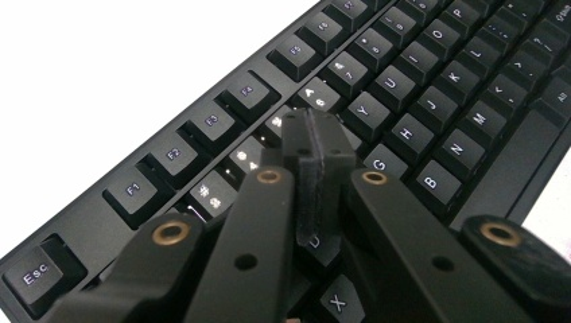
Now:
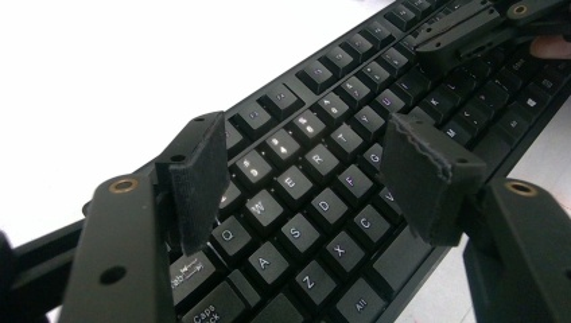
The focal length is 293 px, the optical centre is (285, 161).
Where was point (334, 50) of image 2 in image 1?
[316, 18]
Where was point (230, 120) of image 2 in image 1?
[182, 130]
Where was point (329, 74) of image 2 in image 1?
[311, 52]
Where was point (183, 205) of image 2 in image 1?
on the gripper
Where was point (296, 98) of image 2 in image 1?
[269, 91]
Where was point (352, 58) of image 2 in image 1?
[340, 27]
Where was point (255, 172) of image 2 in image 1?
[216, 203]
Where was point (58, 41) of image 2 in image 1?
out of view
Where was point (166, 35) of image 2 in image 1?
[100, 18]
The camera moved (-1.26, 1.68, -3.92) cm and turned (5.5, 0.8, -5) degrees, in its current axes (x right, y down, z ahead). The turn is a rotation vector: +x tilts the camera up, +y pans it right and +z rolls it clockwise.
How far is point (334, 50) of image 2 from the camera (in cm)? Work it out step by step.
In image 1: (316, 18)
Lens distortion: small
With the camera's turn undone = (316, 18) rotated by (-5.5, -0.8, 5) degrees = (321, 54)
Parallax in x = 321 - 334 = -13 px
Pixels from centre = 321 - 285 = 36 px
Depth = (focal length * move right - pixels from centre * move ahead) / parallax = (293 * (-1.26) - 36 * (-3.92)) / (-13) = (-369.18 - (-141.12)) / (-13) = -228.06 / (-13) = 17.5 cm
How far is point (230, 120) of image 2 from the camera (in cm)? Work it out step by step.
In image 1: (182, 130)
Lens distortion: small
With the camera's turn undone = (182, 130) rotated by (-5.5, -0.8, 5) degrees = (180, 149)
Parallax in x = 180 - 230 = -50 px
Pixels from centre = 180 - 285 = -105 px
Depth = (focal length * move right - pixels from centre * move ahead) / parallax = (293 * (-1.26) - (-105) * (-3.92)) / (-50) = (-369.18 - 411.6) / (-50) = -780.78 / (-50) = 15.6 cm
